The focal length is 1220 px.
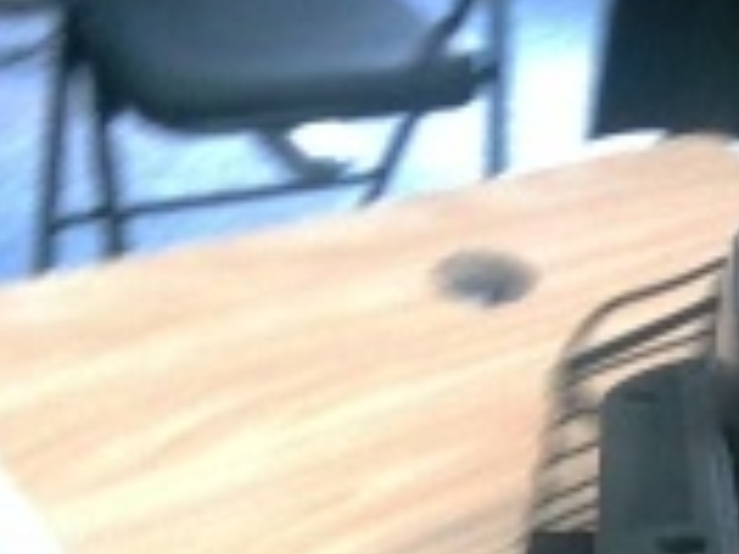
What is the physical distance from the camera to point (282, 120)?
1.220 metres

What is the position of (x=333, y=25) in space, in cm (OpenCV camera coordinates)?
(-2.7, -25.0, 129.9)

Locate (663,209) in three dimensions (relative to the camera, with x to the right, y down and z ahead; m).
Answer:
(0.171, -0.040, 0.701)

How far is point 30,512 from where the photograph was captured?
1.547ft

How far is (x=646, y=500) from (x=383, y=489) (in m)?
0.416

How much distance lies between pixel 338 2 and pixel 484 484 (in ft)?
3.055

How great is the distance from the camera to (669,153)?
0.766 meters

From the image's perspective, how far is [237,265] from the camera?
2.030ft

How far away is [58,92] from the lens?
1.312 metres

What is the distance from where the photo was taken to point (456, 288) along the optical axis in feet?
2.026

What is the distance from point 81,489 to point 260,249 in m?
0.185

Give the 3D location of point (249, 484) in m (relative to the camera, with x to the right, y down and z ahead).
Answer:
(-0.045, 0.082, 0.490)

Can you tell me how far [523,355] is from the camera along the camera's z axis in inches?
22.53

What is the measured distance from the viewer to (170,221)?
1.796m

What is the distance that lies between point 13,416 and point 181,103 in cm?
69.6

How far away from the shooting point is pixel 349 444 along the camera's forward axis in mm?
512
